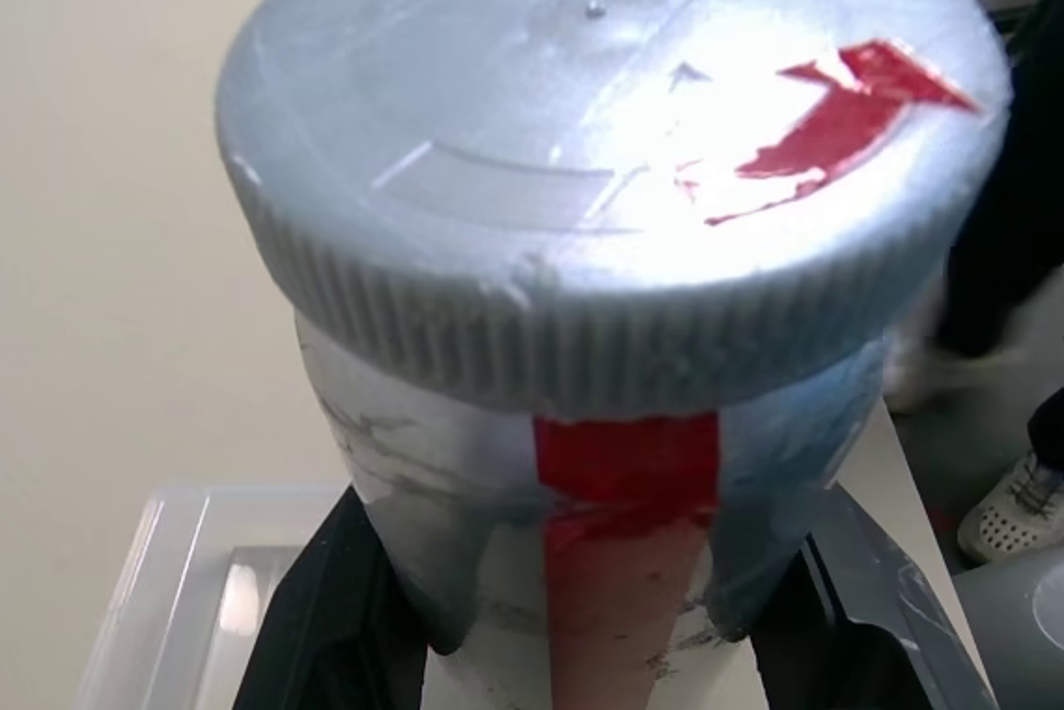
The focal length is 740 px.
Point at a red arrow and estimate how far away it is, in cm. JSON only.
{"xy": [874, 81], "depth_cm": 4.9}
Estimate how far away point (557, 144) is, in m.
0.047
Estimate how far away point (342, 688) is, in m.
0.081
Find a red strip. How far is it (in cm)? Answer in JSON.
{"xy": [626, 546], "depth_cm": 6.3}
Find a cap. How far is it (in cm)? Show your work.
Position in the image: (572, 197)
Edges: (239, 198), (973, 198)
Apparent size = 973 - 239 = 734 px
Real size: about 4.8 cm
Distance from the camera = focal length * real size / apparent size = 740 * 4.8 / 734 = 4.8 cm
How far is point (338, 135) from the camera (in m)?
0.050
